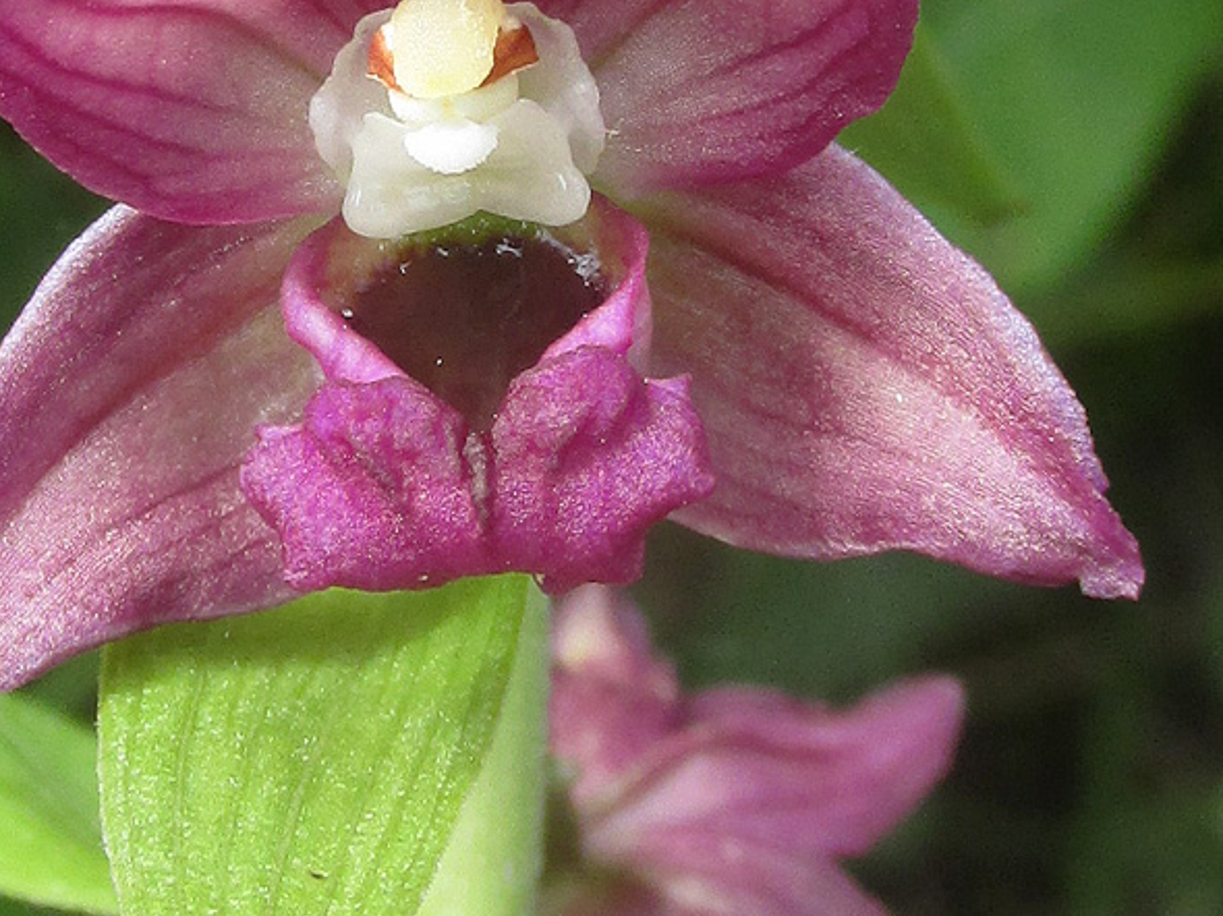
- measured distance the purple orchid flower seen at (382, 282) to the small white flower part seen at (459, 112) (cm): 0.3
